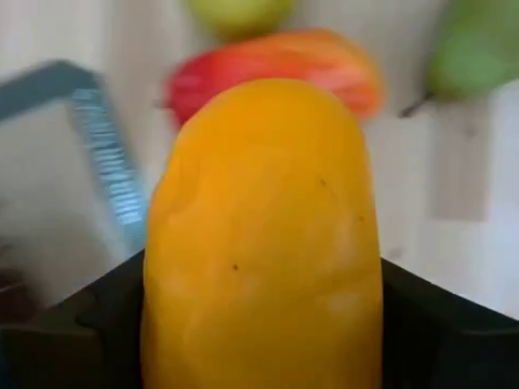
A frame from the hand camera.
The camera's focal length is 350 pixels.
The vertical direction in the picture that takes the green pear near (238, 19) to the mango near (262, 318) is down.
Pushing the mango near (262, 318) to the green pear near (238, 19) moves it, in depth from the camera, farther
